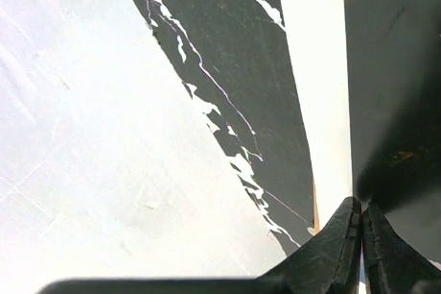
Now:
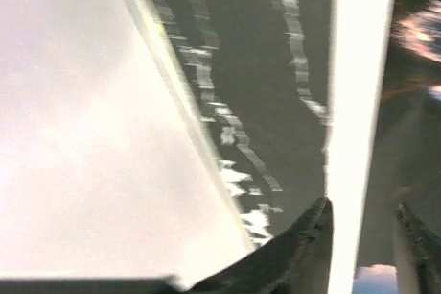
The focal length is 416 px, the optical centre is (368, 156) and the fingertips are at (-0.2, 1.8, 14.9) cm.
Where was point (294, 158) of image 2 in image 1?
[260, 90]
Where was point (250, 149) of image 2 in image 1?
[206, 70]
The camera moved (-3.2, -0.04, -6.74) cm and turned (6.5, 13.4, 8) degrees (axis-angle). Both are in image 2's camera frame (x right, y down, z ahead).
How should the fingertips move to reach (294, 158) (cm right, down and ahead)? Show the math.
Same point in image 1: (260, 90)
Lens distortion: small
With the camera's turn undone = (260, 90) rotated by (-6.5, -13.4, -8) degrees = (143, 158)
Disparity in x = 143 − 294 = -151 px
Pixels from centre = 143 − 368 = -225 px
Depth = (focal length × move right − pixels from centre × move ahead) / disparity = (416 × (-3.2) − (-225) × (-6.74)) / (-151) = (-1331.2 − 1516.5) / (-151) = -2847.7 / (-151) = 18.9 cm
Right of the camera = (x − centre x) × depth / focal length = (294 − 368) × 18.9 / 416 = -3.4 cm
Down from the camera = (y − centre y) × depth / focal length = (158 − 156) × 18.9 / 416 = 0.1 cm
Offset = (right, down, depth) − fingertips = (-3.4, 0.1, 18.9) − (-0.2, 1.8, 14.9) = (-3.2, -1.7, 4.0) cm
Between the fingers? no
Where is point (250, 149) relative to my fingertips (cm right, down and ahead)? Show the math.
Same point in image 1: (206, 70)
Lens distortion: small
With the camera's turn undone = (206, 70) rotated by (-6.5, -13.4, -8) degrees = (75, 143)
Disparity in x = 75 − 250 = -175 px
Pixels from centre = 75 − 368 = -293 px
Depth = (focal length × move right − pixels from centre × move ahead) / disparity = (416 × (-3.2) − (-293) × (-6.74)) / (-175) = (-1331.2 − 1974.82) / (-175) = -3306.02 / (-175) = 18.9 cm
Right of the camera = (x − centre x) × depth / focal length = (250 − 368) × 18.9 / 416 = -5.4 cm
Down from the camera = (y − centre y) × depth / focal length = (149 − 156) × 18.9 / 416 = -0.3 cm
Offset = (right, down, depth) − fingertips = (-5.4, -0.3, 18.9) − (-0.2, 1.8, 14.9) = (-5.2, -2.1, 4.0) cm
Between the fingers? no
